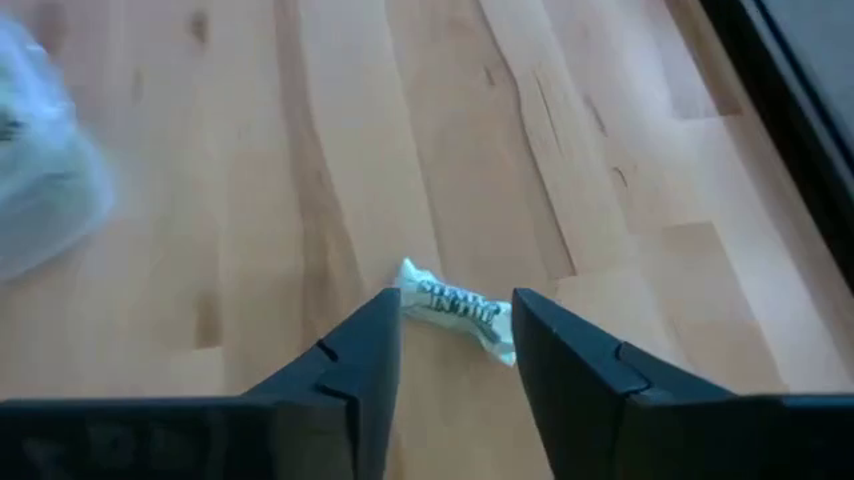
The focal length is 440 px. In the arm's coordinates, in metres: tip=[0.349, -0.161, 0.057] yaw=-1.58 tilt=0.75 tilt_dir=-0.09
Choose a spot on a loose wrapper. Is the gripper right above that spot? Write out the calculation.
Loose wrapper: at (455, 310)
Where the gripper would land: (438, 351)
Gap right in the image ≈ 0.005 m
Gap up in the image ≈ 0.014 m
Image right, in the arm's axes = (cos(yaw), sin(yaw)) = (cos(-1.58), sin(-1.58)) = (-0.009, -1.000)
Image up, in the arm's axes = (-sin(yaw), cos(yaw)) = (1.000, -0.009)
Move = gap right * image right + gap up * image up = 0.005 * (-0.009, -1.000) + 0.014 * (1.000, -0.009) = (0.014, -0.005) m
New position = tip + move = (0.349, -0.161) + (0.014, -0.005) = (0.363, -0.166) m
Length of the move = sqrt(0.014^2 + (-0.005)^2) = 0.015 m
Lined up (within 0.02 m)? 0.015 < 0.02, so yes
